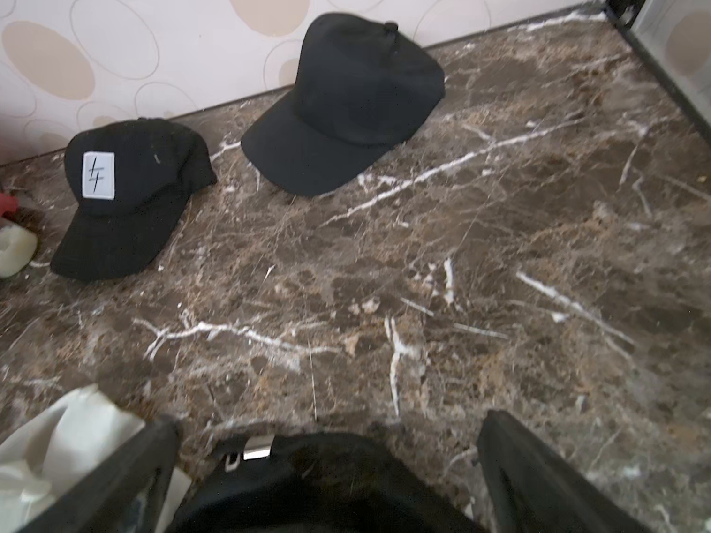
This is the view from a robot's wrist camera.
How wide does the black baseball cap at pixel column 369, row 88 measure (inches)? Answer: Around 5.3 in.
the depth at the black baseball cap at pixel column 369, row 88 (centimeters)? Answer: Around 30.8 cm.
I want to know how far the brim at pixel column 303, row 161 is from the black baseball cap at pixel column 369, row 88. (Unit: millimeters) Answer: Around 97 mm.
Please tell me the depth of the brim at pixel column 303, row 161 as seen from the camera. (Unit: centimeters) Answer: Around 35.1 cm.
